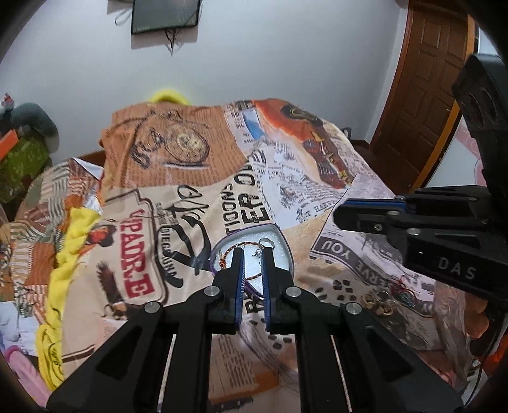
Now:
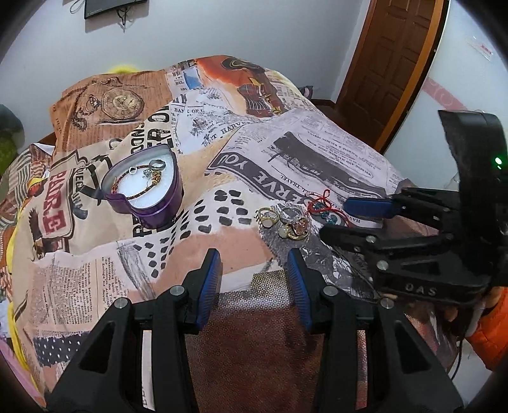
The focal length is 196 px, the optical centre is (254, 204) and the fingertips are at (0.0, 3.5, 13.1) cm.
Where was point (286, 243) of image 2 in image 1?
[381, 319]
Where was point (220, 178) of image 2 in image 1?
[332, 267]
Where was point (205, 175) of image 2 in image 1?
[311, 258]
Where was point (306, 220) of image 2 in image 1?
[391, 300]
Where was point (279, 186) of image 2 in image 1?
[371, 273]
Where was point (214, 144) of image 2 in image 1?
[309, 222]
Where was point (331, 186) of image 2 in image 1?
[401, 266]
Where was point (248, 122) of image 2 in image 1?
[335, 200]
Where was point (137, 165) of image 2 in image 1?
[243, 240]
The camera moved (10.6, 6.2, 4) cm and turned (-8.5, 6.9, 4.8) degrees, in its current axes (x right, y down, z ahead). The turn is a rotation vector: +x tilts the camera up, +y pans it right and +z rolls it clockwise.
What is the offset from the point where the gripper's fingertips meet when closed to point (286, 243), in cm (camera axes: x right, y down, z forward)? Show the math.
Match in image 1: (381, 319)
Lens distortion: too large to triangulate
Depth ≈ 15.3 cm
Right of the camera = (x - centre x) × depth / focal length = (286 - 254) × 15.3 / 196 = 2.5 cm
Down from the camera = (y - centre y) × depth / focal length = (243 - 204) × 15.3 / 196 = 3.0 cm
Offset = (right, down, depth) - fingertips = (2.5, 3.0, 15.3) - (0.0, 3.5, 13.1) = (2.5, -0.5, 2.2) cm
Between the fingers? no
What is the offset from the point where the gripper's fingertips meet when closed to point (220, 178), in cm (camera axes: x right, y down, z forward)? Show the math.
Match in image 1: (332, 267)
Lens distortion: too large to triangulate
Depth ≈ 19.2 cm
Right of the camera ≈ -3.4 cm
Down from the camera ≈ -2.7 cm
Offset = (right, down, depth) - fingertips = (-3.4, -2.7, 19.2) - (0.0, 3.5, 13.1) = (-3.4, -6.2, 6.1) cm
Between the fingers? no
